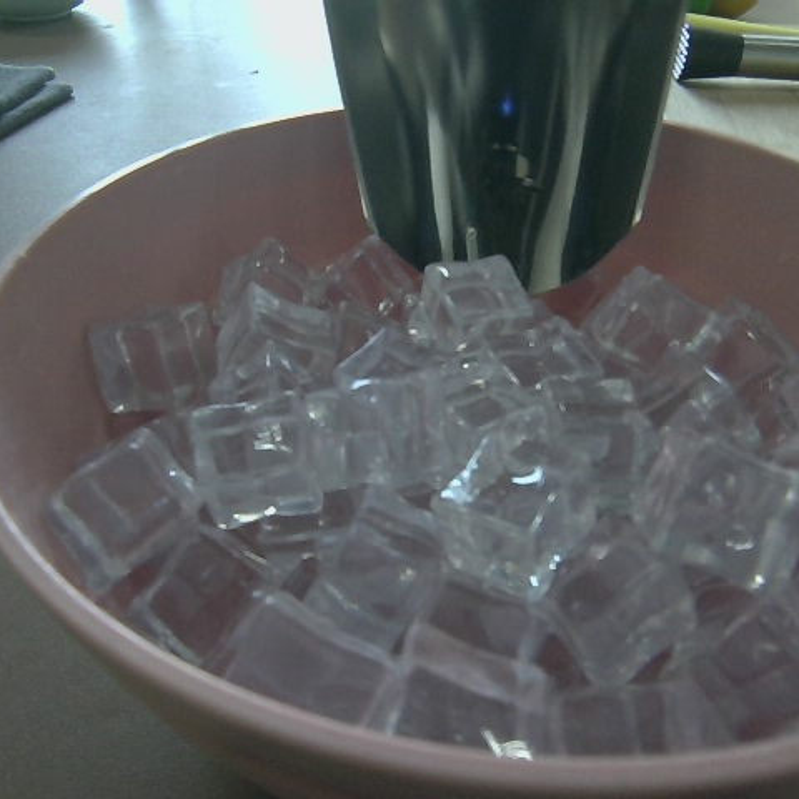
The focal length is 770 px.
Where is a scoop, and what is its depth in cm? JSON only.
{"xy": [503, 133], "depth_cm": 18.7}
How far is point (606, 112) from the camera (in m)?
0.18
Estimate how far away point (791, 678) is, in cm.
12.4
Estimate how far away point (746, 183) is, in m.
0.20
